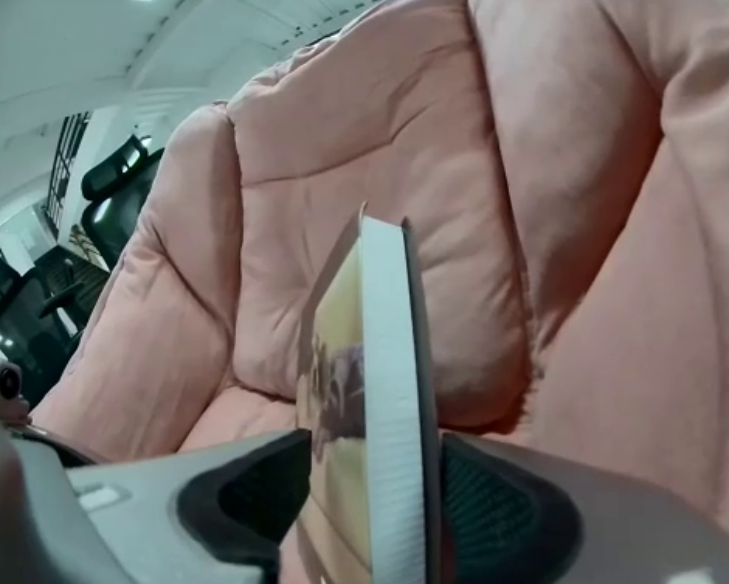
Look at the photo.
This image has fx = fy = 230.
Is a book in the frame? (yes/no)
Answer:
Yes
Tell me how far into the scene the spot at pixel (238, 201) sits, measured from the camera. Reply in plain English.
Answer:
Roughly 33.0 centimetres.
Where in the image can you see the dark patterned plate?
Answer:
This photo doesn't show any dark patterned plate.
